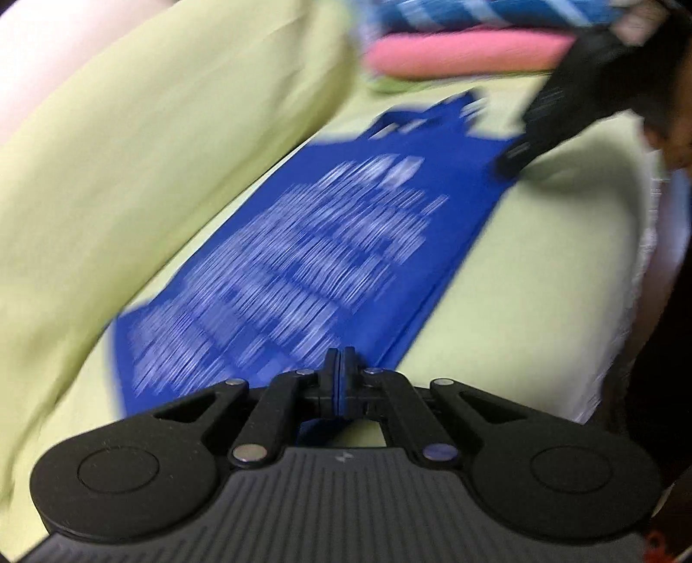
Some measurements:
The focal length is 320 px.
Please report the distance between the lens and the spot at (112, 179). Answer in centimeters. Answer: Roughly 37.9 centimeters.
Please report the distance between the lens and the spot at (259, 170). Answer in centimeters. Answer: Roughly 51.4 centimeters.
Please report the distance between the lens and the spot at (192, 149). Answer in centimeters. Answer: Roughly 43.3 centimeters.
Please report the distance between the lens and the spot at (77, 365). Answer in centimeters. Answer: Roughly 44.6 centimeters.
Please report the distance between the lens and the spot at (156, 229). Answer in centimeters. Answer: Roughly 45.0 centimeters.
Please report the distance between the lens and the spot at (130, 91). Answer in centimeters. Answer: Roughly 34.3 centimeters.
